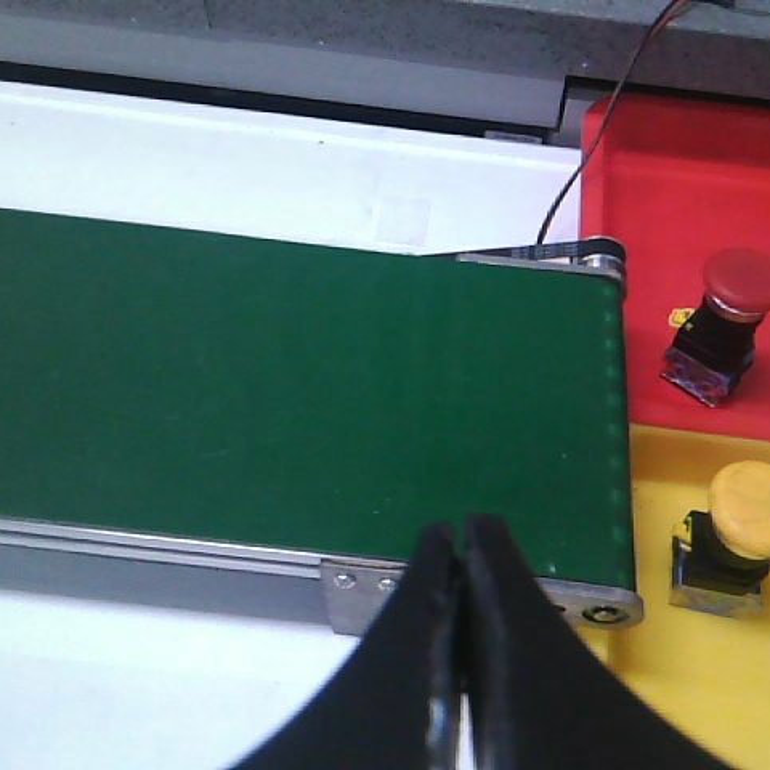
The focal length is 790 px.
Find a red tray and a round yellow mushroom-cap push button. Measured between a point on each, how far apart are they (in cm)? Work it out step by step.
Red tray: pixel (690, 177), depth ≈ 51.7 cm
Round yellow mushroom-cap push button: pixel (761, 509), depth ≈ 28.7 cm
Offset across the image ≈ 18.0 cm
Depth offset = 51.7 - 28.7 = 23.0 cm
Straight-line distance = √(offset across the image² + depth offset²) = √(18.0² + 23.0²) = 29.2 cm
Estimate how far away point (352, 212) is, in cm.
47.9
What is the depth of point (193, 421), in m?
0.305
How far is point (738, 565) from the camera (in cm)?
30.4
